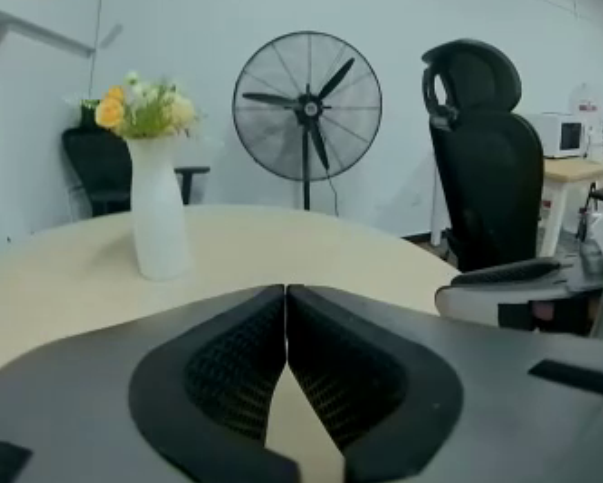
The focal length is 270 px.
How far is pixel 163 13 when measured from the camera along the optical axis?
1.156m

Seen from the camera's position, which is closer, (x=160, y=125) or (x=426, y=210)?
(x=160, y=125)

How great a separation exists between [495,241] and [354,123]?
1.026 metres

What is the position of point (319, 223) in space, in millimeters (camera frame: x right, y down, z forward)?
(46, -45, 702)

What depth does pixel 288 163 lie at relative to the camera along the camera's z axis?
1.439 m

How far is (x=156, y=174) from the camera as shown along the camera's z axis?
394 millimetres

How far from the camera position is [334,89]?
1.269 meters

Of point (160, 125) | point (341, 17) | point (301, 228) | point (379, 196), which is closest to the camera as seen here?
point (160, 125)

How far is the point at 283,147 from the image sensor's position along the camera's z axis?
139.3 centimetres

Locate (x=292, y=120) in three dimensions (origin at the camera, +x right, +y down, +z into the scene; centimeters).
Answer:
(-4.4, -63.8, 133.8)

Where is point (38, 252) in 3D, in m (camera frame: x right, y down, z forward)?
(-0.603, 0.073, 0.496)

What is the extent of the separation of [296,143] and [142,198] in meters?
1.129

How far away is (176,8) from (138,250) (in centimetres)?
168.2

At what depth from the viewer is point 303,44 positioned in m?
1.123

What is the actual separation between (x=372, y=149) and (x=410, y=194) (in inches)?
19.79

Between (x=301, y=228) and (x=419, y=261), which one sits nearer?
(x=419, y=261)

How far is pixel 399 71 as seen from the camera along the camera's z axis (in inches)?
62.94

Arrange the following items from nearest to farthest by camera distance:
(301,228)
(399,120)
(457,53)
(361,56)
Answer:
1. (457,53)
2. (301,228)
3. (361,56)
4. (399,120)

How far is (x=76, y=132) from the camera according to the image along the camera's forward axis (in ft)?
3.463

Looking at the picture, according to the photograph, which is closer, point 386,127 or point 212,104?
point 212,104

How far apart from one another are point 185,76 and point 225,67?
265 millimetres

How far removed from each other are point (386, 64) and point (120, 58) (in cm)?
182.2

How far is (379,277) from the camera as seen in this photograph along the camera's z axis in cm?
47.1
